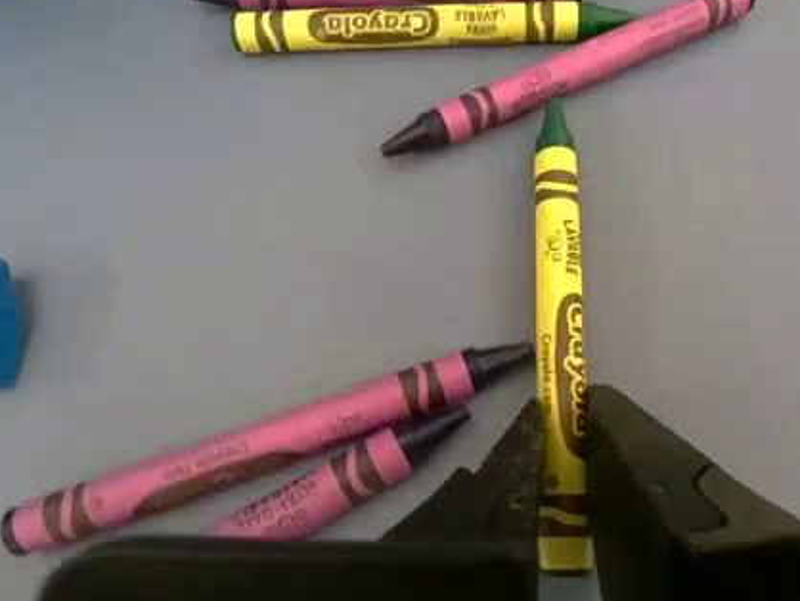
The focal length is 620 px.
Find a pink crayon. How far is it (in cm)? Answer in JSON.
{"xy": [85, 508], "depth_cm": 9.8}
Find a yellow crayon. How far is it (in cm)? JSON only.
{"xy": [565, 554], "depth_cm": 9.2}
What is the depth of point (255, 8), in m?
0.142
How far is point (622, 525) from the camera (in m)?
0.070
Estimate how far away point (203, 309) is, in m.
0.117
